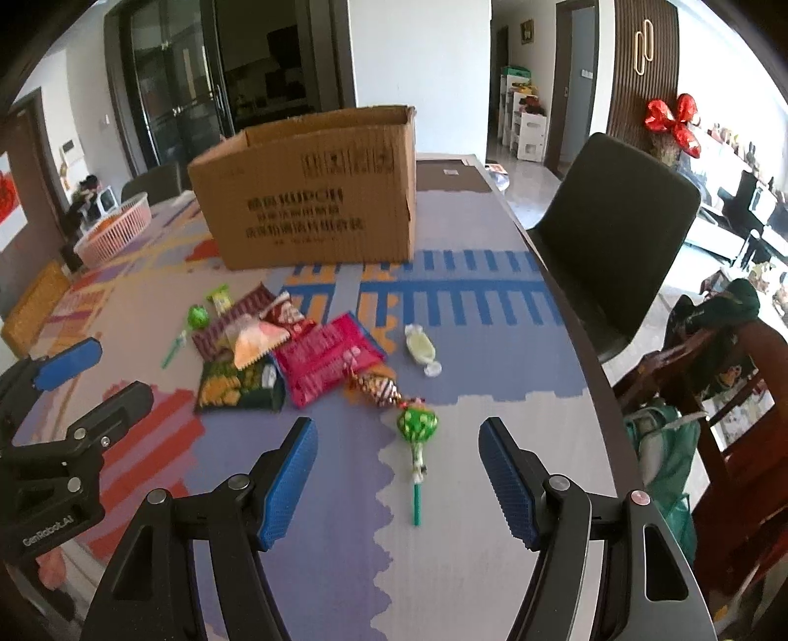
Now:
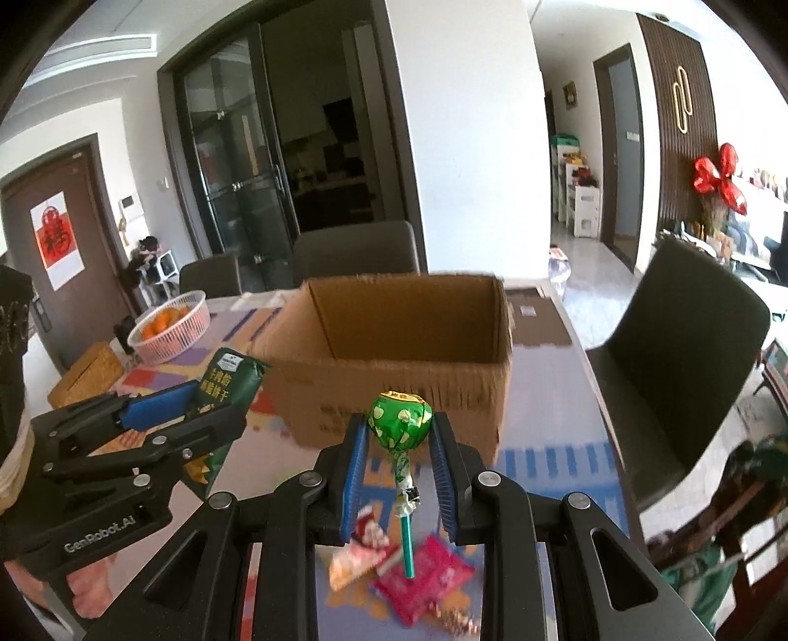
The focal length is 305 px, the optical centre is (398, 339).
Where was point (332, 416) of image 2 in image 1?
[258, 212]
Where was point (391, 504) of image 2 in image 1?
[311, 294]
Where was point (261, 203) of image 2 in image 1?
[200, 130]
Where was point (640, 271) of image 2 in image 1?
hidden
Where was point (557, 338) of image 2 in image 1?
[477, 188]
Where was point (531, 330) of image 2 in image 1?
[453, 182]
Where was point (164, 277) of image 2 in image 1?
[104, 213]
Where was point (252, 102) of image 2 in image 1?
[196, 30]
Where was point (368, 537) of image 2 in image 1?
[283, 316]
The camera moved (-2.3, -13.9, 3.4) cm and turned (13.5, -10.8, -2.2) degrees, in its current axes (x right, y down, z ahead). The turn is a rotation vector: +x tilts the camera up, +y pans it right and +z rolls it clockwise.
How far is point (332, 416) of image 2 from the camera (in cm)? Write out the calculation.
In image 1: (258, 212)
Lens distortion: too large to triangulate
Depth ≈ 27.7 cm
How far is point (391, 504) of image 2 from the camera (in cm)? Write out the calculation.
In image 1: (311, 294)
Lens distortion: too large to triangulate
Depth ≈ 27.3 cm
